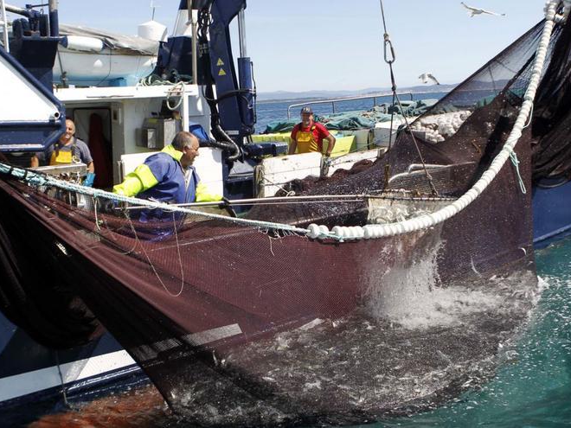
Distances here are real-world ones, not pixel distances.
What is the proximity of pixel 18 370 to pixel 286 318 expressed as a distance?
219 cm

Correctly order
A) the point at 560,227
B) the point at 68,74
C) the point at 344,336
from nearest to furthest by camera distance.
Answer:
the point at 344,336
the point at 68,74
the point at 560,227

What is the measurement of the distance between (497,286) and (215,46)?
15.4 feet

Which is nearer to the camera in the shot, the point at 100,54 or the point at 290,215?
the point at 290,215

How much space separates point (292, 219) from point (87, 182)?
6.15 feet

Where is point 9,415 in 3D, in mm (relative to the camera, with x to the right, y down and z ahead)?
(-2123, 1554, 5520)

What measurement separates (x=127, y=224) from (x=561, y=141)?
475 cm

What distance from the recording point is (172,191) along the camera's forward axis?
5586 mm

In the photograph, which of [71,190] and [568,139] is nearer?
[71,190]

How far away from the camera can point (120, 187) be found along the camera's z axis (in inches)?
209

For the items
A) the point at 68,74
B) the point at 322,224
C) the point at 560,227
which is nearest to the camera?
the point at 322,224

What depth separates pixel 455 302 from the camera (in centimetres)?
629

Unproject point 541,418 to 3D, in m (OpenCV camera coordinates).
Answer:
(1.92, 1.54, 5.25)

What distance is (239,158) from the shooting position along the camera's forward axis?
30.1 ft

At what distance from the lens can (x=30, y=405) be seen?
5625 millimetres

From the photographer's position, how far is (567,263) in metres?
9.20

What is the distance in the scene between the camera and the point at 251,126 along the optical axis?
938cm

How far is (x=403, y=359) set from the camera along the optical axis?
545 cm

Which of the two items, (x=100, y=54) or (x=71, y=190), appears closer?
(x=71, y=190)

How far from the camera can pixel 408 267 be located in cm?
588

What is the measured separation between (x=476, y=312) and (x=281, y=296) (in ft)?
7.43

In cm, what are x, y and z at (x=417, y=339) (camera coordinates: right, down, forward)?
(108, 103, 577)

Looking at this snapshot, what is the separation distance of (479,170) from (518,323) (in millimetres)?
1463
